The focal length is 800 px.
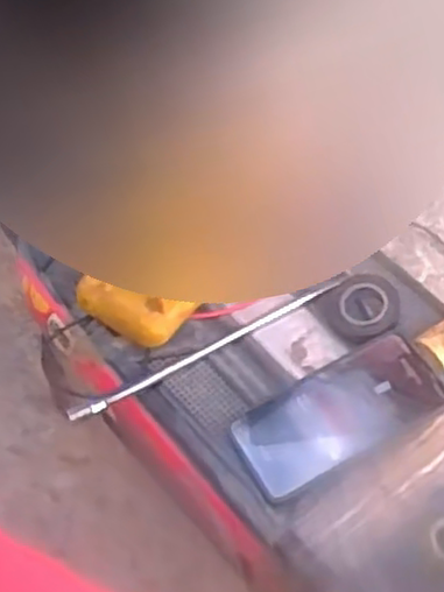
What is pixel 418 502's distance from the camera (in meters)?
0.596

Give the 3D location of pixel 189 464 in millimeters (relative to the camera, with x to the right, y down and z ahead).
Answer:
(-26, 135, 632)

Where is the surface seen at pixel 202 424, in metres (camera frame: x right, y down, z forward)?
(-0.016, 0.102, 0.622)

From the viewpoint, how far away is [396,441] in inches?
23.92

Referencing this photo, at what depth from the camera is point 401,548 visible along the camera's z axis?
22.29 inches

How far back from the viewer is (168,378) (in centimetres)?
64.3

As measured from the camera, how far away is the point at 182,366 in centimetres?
65.2

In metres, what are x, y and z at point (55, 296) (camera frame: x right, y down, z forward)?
(-0.148, 0.002, 0.712)

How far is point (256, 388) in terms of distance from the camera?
0.642 m

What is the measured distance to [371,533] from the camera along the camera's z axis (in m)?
0.579

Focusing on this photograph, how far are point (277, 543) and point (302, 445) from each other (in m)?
0.075

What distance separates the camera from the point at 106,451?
3.312 feet

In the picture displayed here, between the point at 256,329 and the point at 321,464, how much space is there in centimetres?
13.3

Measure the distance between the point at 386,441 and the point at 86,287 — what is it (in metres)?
0.266

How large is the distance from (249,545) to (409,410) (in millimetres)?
161

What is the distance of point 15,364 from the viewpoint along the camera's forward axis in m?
1.057

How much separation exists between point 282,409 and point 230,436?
1.85 inches
